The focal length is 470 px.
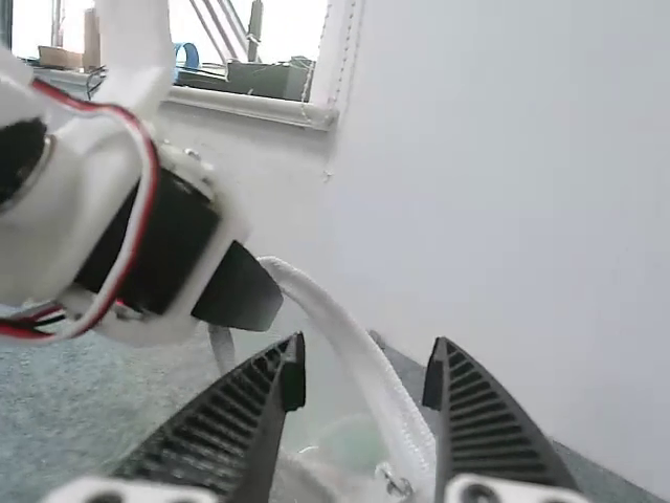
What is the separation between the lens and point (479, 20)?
46.2cm

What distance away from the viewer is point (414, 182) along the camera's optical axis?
51.6 cm

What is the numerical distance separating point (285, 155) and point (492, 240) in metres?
0.329

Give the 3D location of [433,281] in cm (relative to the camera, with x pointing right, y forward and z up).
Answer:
(9.5, 50.2, -3.1)

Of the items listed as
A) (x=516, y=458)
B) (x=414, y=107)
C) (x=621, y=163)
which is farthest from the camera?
(x=414, y=107)

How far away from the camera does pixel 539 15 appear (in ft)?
1.390

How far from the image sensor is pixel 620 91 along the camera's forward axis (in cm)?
38.4

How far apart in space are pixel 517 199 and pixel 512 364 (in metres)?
0.156

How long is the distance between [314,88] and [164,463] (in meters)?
0.588

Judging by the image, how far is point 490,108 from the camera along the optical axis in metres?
0.457

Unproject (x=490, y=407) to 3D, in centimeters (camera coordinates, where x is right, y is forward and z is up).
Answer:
(2.9, 9.6, -3.1)

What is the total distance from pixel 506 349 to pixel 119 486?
0.433 meters

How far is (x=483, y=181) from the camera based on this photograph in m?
0.464

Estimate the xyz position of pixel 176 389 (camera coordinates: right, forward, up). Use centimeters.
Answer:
(-13.8, 38.9, -11.3)

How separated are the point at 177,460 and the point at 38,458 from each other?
29.6cm

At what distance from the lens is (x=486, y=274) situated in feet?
1.528

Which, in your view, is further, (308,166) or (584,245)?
(308,166)

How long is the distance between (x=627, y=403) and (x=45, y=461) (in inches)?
17.16

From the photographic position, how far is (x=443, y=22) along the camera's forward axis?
49.0cm

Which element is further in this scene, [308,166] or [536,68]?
[308,166]

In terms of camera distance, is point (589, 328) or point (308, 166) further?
point (308, 166)

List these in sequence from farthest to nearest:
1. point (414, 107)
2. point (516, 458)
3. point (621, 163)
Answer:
point (414, 107) > point (621, 163) > point (516, 458)

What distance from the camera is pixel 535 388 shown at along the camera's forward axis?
0.439 metres
